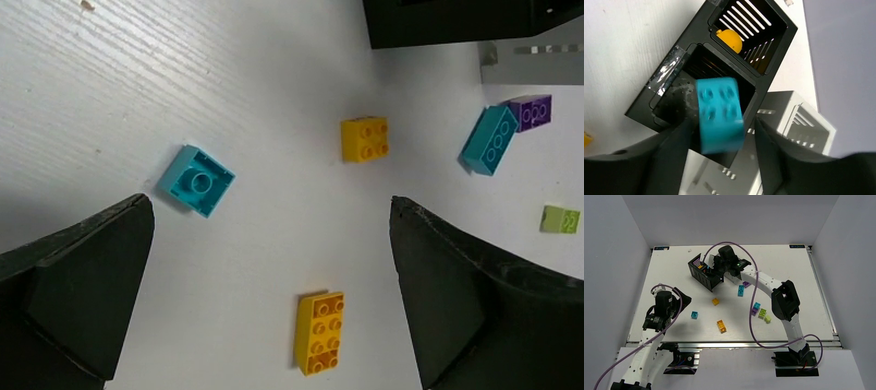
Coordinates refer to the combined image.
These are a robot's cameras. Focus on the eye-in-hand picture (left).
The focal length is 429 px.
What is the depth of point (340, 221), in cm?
35.3
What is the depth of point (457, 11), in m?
0.268
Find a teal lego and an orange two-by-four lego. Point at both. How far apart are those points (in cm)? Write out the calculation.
Teal lego: at (195, 181), depth: about 26.3 cm
Orange two-by-four lego: at (319, 332), depth: about 33.0 cm
Offset across the image: about 14.6 cm
Depth offset = 33.0 - 26.3 = 6.7 cm
Straight-line distance = sqrt(offset across the image^2 + depth offset^2) = sqrt(14.6^2 + 6.7^2) = 16.1 cm
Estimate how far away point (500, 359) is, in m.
0.073
